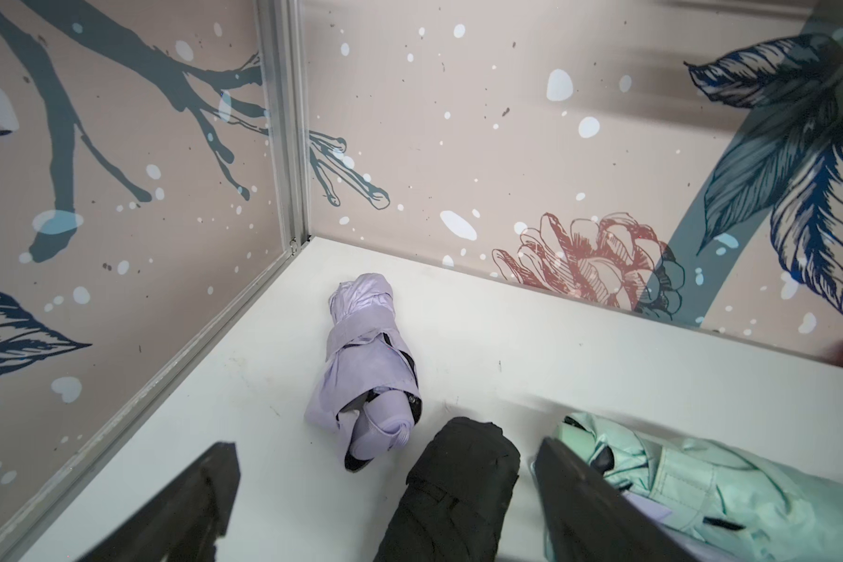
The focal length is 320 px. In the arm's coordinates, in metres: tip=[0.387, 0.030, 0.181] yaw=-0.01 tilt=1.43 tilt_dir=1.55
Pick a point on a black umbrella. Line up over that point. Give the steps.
Black umbrella: pixel (454, 491)
Spot straight below the gripper: below the picture
Gap right in the picture ≈ 0.058 m
Gap up in the picture ≈ 0.046 m
Picture right, in the arm's axes = (cos(yaw), sin(yaw)) = (cos(-0.01), sin(-0.01)) = (1.000, -0.010)
Picture up, in the arm's axes = (-sin(yaw), cos(yaw)) = (0.010, 1.000)
Move = gap right × picture right + gap up × picture up = 0.058 × (1.000, -0.010) + 0.046 × (0.010, 1.000) = (0.058, 0.045) m
New position = tip + move = (0.387, 0.030) + (0.058, 0.045) = (0.445, 0.075) m
Length of the move = √(0.058² + 0.045²) = 0.073 m
Lined up before the move (within 0.02 m)? 0.073 ≥ 0.02, so no
